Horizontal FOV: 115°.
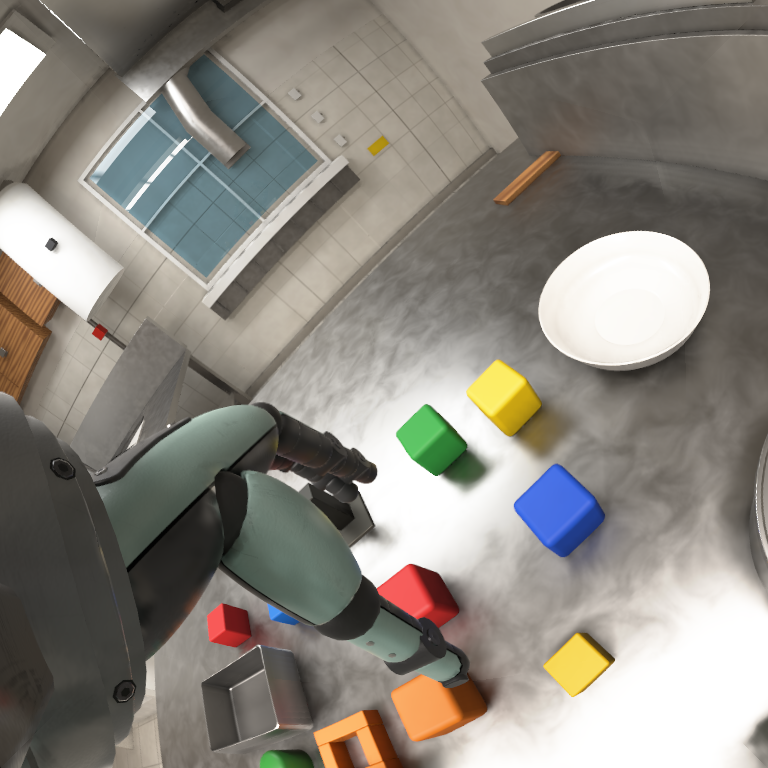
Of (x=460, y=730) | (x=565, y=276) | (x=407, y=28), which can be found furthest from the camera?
(x=407, y=28)

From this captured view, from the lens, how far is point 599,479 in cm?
36.8

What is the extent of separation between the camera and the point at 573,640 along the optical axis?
0.832 feet

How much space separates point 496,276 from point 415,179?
3.13 meters

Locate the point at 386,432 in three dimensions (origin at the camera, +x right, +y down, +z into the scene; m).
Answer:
(0.004, 0.083, 0.652)

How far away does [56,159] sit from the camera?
2.03m

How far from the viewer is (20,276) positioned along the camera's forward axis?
212.4cm

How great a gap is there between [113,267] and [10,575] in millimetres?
3150

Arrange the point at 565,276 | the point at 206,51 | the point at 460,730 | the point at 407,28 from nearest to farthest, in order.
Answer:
1. the point at 460,730
2. the point at 565,276
3. the point at 206,51
4. the point at 407,28

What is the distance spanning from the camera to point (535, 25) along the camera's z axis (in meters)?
0.51

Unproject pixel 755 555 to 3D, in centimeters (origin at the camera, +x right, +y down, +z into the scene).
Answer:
(31.7, 14.6, 19.3)

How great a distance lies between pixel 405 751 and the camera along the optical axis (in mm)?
297

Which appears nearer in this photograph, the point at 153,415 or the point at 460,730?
the point at 460,730

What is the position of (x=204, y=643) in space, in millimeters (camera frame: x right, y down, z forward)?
(-383, 554, 627)

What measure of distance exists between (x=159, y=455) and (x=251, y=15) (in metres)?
3.88

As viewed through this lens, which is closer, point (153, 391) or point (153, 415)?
point (153, 415)

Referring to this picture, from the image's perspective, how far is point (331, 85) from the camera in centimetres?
262.7

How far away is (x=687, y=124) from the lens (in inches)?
16.34

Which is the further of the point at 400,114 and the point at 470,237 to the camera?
the point at 400,114

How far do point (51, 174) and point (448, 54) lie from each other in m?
3.60

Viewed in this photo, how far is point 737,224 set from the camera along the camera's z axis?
37.0 centimetres

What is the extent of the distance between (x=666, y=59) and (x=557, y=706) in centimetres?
88.9

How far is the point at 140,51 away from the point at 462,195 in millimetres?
2874
